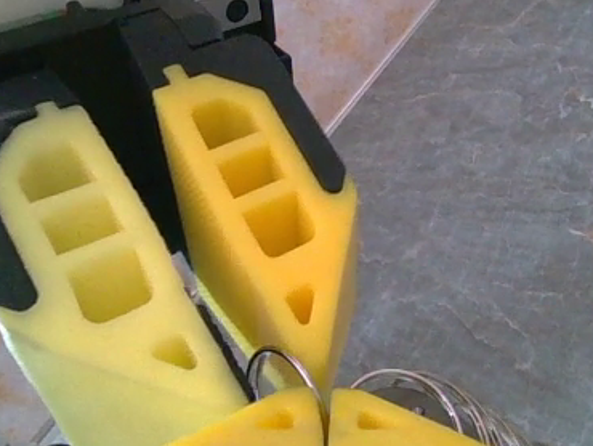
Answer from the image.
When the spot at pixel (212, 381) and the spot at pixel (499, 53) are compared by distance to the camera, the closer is the spot at pixel (212, 381).
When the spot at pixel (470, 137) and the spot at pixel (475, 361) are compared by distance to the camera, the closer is the spot at pixel (475, 361).
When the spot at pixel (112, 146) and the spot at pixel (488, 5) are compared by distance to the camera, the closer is the spot at pixel (112, 146).
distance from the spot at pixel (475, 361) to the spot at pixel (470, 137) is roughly 9 in
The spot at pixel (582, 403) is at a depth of 15 in.
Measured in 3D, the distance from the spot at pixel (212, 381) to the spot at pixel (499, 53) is 23 in.
